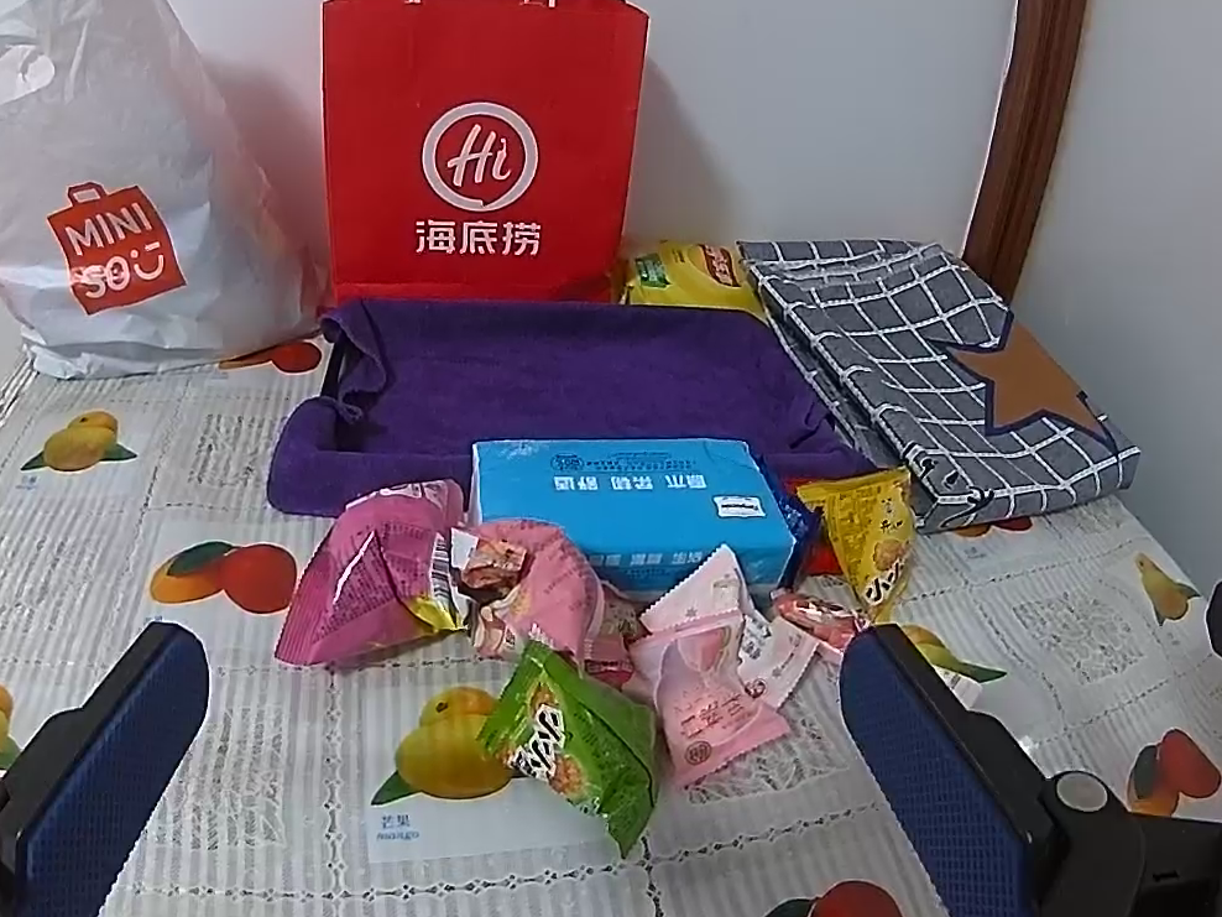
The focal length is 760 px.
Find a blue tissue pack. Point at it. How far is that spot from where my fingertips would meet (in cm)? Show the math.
Where the fingertips would meet: at (524, 612), depth ≈ 13.1 cm
Blue tissue pack: at (646, 511), depth ≈ 36.5 cm
Ahead = object depth - fingertip depth = 36.5 - 13.1 = 23.4 cm
Right of the fingertips ≈ 5.9 cm
Down from the fingertips ≈ 1.3 cm
Straight-line distance = √(ahead² + right² + down²) = √(23.4² + 5.9² + 1.3²) = 24.2 cm
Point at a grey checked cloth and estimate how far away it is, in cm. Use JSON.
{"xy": [865, 316], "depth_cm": 63.2}
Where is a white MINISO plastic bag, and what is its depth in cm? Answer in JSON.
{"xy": [116, 214], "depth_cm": 46.9}
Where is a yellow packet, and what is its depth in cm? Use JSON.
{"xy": [872, 527], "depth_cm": 37.9}
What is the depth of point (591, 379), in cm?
56.9
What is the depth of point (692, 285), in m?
0.642
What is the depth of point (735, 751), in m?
0.295
